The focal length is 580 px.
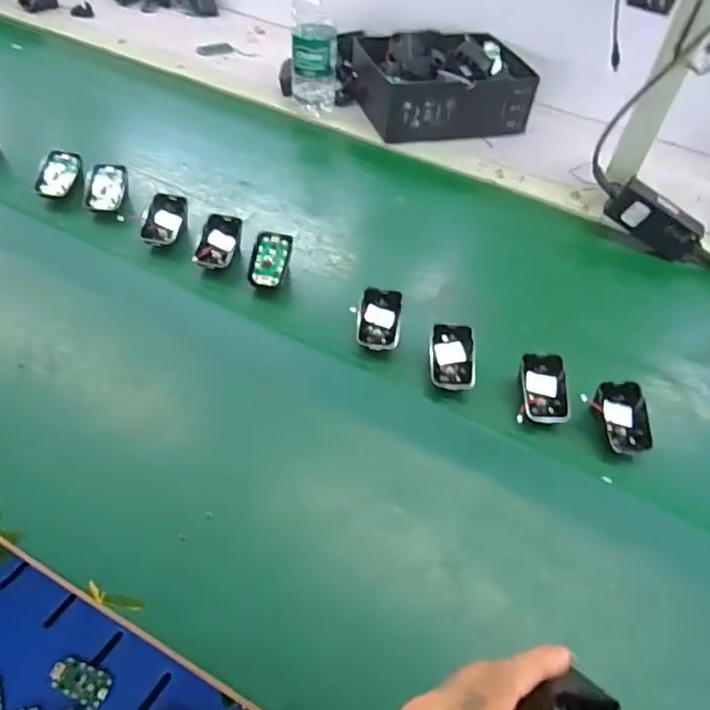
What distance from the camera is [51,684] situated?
606mm

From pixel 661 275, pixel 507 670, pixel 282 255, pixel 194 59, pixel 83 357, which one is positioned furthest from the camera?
pixel 194 59

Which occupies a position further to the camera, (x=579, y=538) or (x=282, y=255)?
(x=282, y=255)

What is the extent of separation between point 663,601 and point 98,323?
602mm

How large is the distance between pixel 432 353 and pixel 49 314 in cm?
40.8

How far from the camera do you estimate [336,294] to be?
675 mm

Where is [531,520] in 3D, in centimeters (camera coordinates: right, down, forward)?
(15.7, 14.6, 51.7)

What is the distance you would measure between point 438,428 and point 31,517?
0.367 m

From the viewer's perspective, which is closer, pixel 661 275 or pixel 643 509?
pixel 643 509

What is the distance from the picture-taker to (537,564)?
50.1 cm

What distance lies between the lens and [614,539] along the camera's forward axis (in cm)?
52.0

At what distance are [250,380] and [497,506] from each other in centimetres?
27.1

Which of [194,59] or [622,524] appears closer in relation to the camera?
[622,524]

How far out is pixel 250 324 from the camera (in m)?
0.641

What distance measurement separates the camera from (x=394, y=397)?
0.594m

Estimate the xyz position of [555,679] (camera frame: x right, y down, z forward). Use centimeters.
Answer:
(10.0, 16.1, 29.0)

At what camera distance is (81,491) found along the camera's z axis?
1.681ft

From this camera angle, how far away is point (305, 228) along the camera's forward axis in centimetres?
74.3

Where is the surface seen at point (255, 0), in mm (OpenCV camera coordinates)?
(-198, -707, 1154)

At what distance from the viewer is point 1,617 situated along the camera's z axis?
645 millimetres

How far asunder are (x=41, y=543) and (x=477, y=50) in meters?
0.914

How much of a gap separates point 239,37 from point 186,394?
0.810 metres

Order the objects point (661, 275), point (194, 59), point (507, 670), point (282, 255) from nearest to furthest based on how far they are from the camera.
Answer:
point (507, 670) → point (282, 255) → point (661, 275) → point (194, 59)
